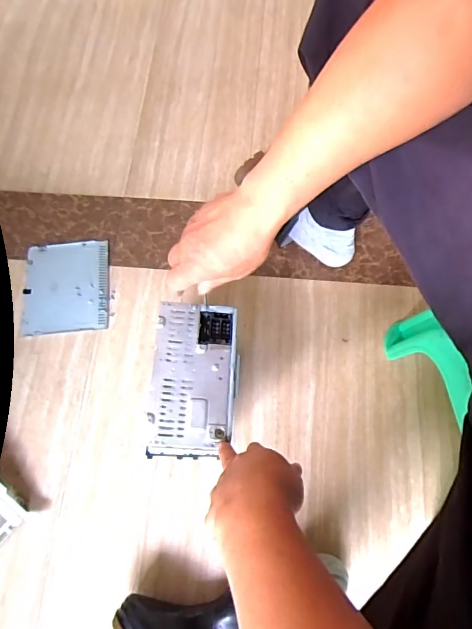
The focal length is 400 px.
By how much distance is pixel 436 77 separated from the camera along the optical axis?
0.867 ft

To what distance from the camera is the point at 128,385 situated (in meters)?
0.70

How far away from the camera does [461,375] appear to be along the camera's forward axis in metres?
0.49

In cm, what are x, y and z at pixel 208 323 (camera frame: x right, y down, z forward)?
(-3.6, 1.2, 52.9)

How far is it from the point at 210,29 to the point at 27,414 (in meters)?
0.91

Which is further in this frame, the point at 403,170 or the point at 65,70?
the point at 65,70

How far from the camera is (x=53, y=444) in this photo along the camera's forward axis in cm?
68.0

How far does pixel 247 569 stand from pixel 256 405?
42.9 cm

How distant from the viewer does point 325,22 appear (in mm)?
337

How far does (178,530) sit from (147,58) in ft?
3.21

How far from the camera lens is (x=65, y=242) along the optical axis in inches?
31.23

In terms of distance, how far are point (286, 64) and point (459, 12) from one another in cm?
77.5

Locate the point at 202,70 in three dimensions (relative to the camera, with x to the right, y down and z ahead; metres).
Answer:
(-0.076, -0.552, 0.915)

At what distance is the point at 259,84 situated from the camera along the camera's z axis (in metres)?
0.87

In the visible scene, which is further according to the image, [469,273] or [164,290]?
[164,290]

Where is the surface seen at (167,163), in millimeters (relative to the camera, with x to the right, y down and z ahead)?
(-144, -320, 855)

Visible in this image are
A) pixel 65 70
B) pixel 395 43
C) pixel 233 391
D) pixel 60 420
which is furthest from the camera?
pixel 65 70

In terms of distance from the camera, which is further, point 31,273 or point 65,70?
point 65,70

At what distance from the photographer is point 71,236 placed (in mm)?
796

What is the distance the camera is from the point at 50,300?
2.481ft

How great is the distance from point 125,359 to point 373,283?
468mm

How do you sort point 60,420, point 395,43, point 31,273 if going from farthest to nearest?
1. point 31,273
2. point 60,420
3. point 395,43

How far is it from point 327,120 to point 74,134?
2.373 ft
